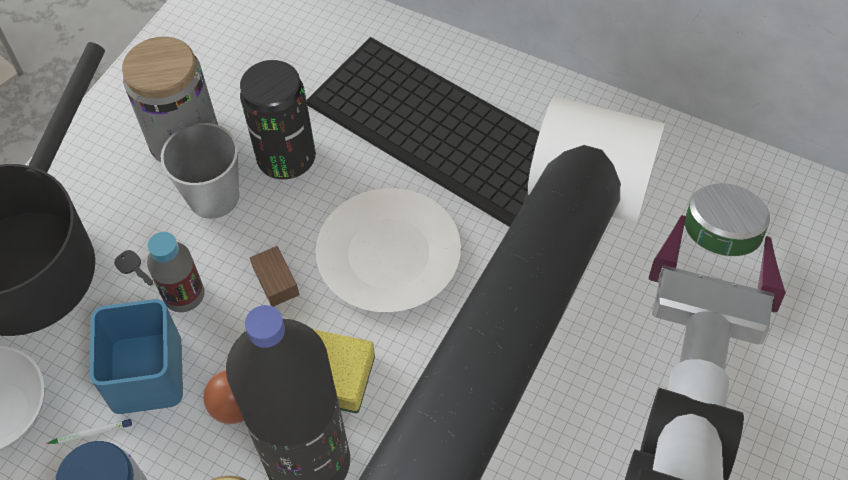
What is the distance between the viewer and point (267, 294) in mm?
1218

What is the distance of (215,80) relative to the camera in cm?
141.3

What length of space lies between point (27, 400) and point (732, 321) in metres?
0.737

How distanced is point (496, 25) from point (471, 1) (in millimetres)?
45

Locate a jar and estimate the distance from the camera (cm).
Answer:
(277, 119), 122.4 cm

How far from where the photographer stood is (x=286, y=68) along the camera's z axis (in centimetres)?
123.3

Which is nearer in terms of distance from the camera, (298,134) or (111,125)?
(298,134)

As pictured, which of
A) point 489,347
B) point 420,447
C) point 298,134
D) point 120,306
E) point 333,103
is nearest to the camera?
point 420,447

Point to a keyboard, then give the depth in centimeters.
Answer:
(432, 127), 134.3 centimeters

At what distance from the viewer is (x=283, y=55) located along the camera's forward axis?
4.698ft

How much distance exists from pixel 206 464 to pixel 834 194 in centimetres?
78.0

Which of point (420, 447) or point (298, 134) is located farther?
point (298, 134)

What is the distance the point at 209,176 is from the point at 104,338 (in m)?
0.248

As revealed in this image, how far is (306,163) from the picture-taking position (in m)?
1.316

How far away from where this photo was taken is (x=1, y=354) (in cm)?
118.0

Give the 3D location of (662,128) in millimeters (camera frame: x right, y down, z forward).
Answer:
(190, -89, 876)

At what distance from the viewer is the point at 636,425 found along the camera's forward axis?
115.3cm

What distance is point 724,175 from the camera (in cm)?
131.6

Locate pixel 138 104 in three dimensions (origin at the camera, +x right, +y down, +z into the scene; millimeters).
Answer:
(-322, -153, 1243)
